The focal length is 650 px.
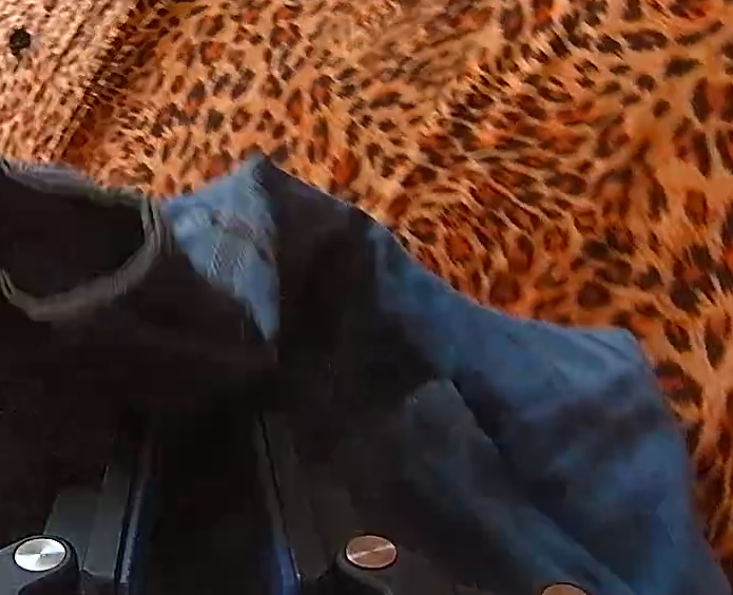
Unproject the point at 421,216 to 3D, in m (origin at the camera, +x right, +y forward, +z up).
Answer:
(0.022, 0.257, 0.032)

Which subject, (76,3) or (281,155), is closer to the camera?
(281,155)

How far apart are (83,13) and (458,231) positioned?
34.6 cm

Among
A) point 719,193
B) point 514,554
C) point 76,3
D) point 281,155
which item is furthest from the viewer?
point 76,3

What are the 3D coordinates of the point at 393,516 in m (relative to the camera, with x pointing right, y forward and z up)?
(0.009, 0.162, -0.056)

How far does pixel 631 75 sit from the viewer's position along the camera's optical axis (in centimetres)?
23.3

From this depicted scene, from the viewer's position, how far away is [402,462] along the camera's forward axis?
16.9 cm

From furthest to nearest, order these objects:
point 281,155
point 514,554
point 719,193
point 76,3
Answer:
point 76,3 → point 281,155 → point 719,193 → point 514,554

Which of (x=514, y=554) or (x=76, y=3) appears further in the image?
(x=76, y=3)

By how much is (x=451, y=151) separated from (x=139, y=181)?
0.17 m

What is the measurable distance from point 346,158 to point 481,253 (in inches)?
3.10

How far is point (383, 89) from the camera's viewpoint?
283mm

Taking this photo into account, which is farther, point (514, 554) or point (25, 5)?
point (25, 5)

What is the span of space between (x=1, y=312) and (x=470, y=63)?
22.5 centimetres

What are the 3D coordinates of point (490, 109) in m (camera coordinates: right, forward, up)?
(0.054, 0.258, 0.076)

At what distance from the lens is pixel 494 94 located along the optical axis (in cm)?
25.9

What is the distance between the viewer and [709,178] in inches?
8.29

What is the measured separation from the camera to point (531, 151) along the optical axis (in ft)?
0.80

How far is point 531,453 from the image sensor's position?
187 mm

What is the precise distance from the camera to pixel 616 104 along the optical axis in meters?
0.23

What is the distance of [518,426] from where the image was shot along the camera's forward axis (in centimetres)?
18.9

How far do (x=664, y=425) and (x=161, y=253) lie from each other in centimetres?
15.2

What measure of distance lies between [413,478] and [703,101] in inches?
6.92
